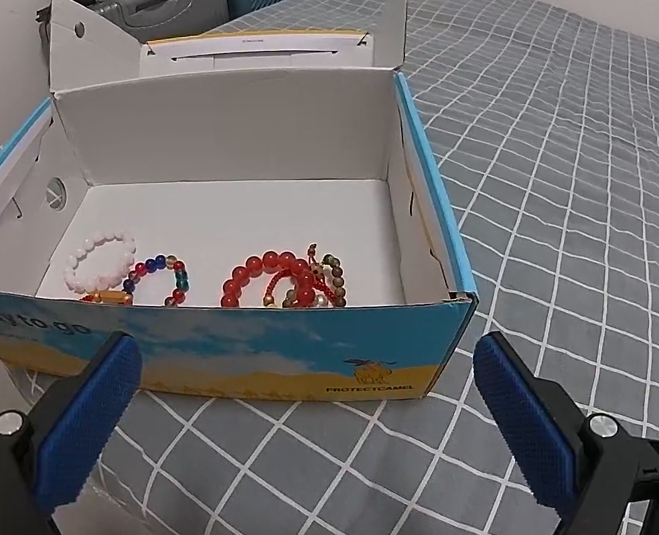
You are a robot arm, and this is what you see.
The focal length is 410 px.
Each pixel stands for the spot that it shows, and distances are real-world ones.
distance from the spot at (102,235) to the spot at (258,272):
16 cm
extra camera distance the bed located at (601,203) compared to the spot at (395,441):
15 cm
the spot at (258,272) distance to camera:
32 cm
